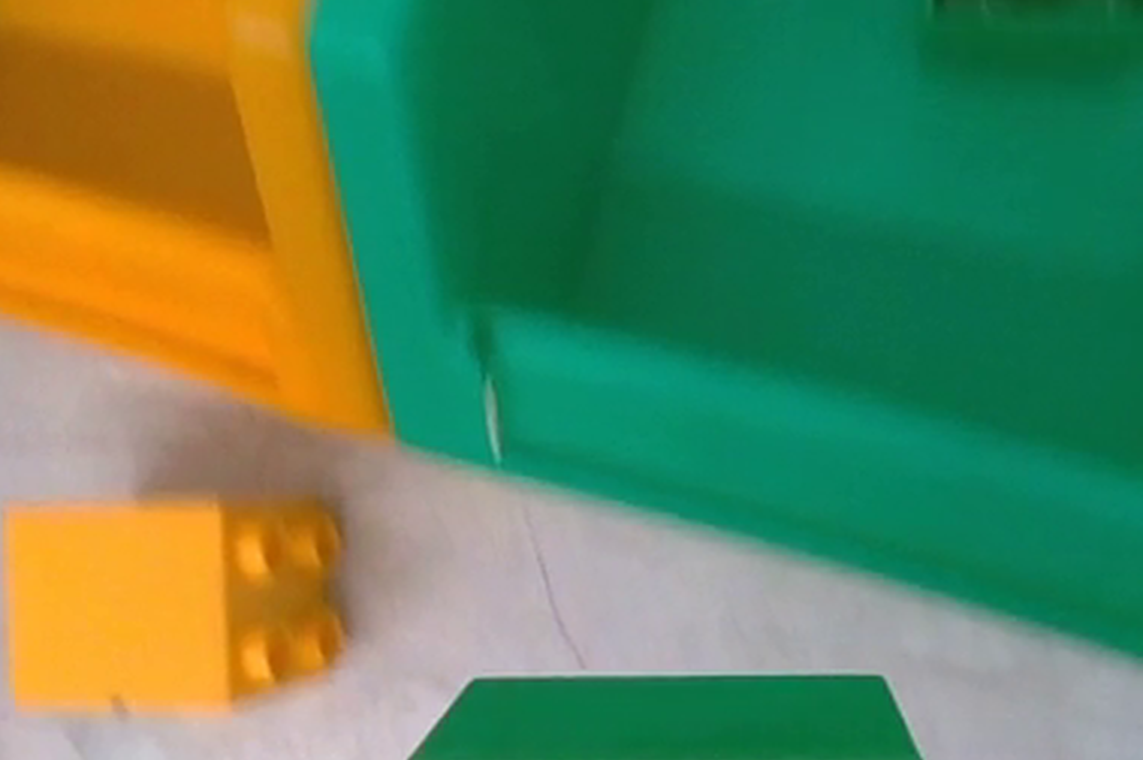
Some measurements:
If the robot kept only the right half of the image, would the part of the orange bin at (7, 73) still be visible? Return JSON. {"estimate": "no"}
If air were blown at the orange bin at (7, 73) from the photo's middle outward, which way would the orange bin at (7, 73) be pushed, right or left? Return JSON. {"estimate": "left"}
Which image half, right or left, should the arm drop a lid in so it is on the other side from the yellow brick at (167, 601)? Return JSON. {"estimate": "right"}
